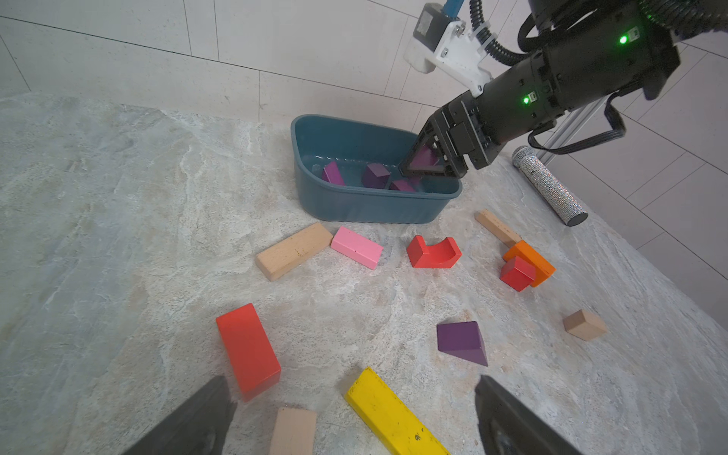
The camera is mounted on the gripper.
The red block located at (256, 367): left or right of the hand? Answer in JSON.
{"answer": "left"}
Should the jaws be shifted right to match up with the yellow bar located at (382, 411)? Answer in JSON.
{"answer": true}
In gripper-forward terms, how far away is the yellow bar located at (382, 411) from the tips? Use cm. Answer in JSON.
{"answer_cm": 6.2}
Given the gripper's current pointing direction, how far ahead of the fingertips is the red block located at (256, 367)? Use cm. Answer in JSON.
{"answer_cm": 6.9}
